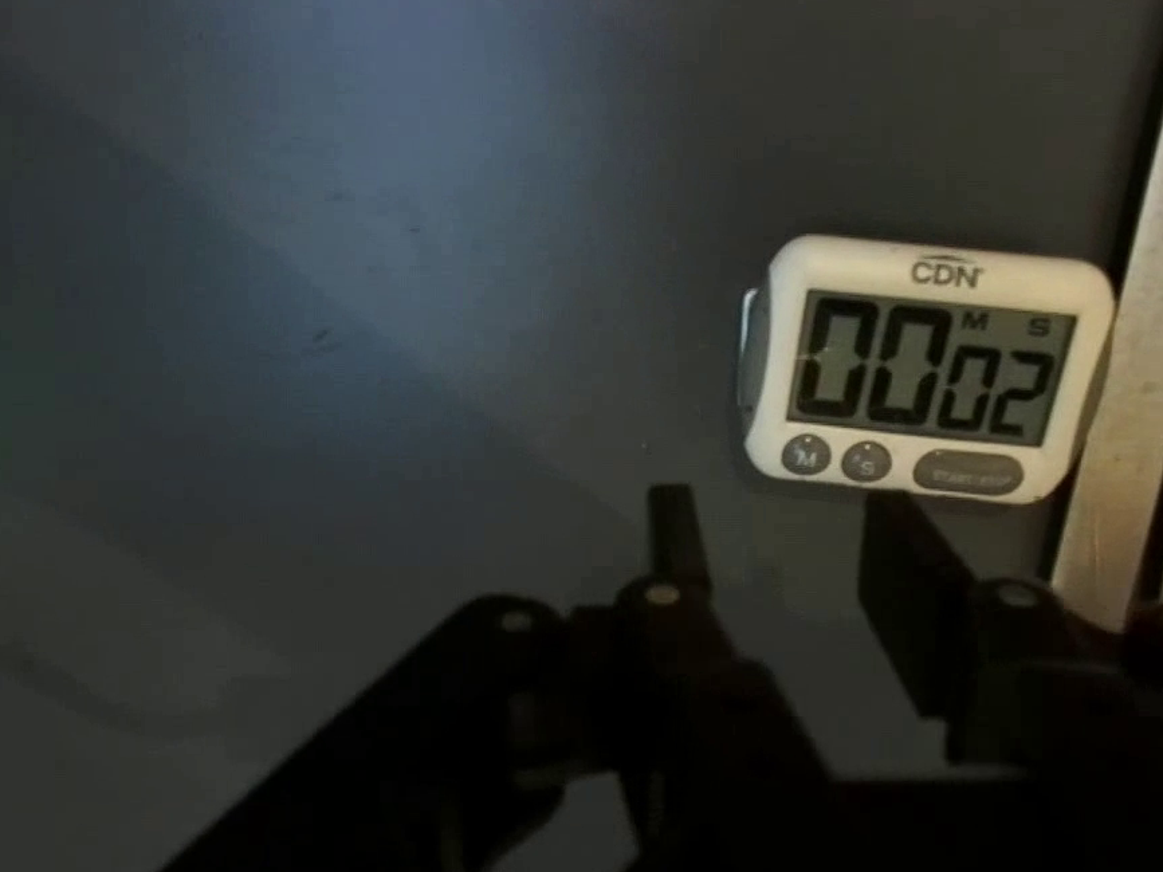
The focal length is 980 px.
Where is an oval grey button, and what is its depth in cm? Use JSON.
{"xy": [975, 472], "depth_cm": 24.4}
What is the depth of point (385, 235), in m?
0.26
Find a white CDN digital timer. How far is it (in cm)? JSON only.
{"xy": [922, 349], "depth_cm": 23.5}
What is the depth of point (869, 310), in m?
0.23
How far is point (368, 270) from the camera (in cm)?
26.8
